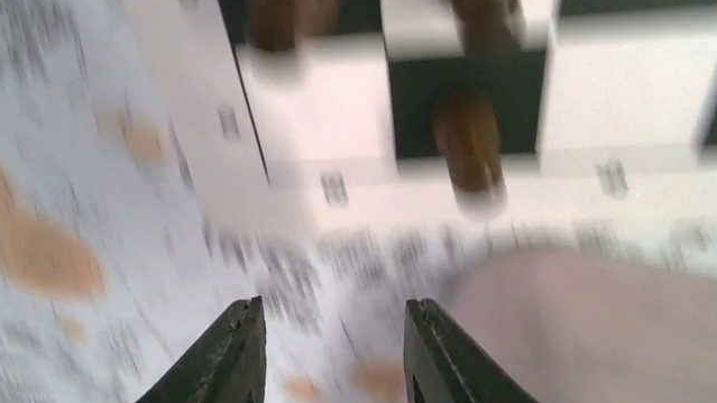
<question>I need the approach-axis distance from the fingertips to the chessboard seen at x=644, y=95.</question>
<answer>approximately 1.5 inches</answer>
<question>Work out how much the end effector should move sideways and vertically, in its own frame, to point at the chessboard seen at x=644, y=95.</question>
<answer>right 2.9 inches / up 1.4 inches</answer>
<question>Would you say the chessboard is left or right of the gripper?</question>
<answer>right</answer>
